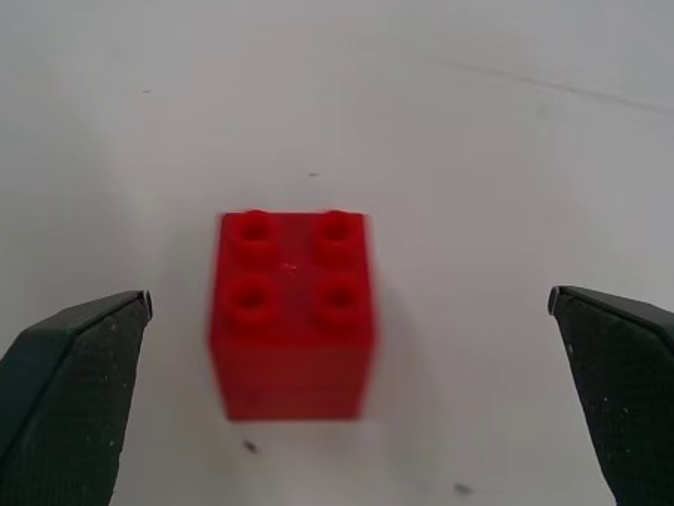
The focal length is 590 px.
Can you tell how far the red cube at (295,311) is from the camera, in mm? 113mm
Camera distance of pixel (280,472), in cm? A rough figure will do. 13cm
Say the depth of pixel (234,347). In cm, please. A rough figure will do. 11cm
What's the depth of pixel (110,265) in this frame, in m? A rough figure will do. 0.16m
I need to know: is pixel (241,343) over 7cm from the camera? Yes
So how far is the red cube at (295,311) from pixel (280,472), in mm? 41mm
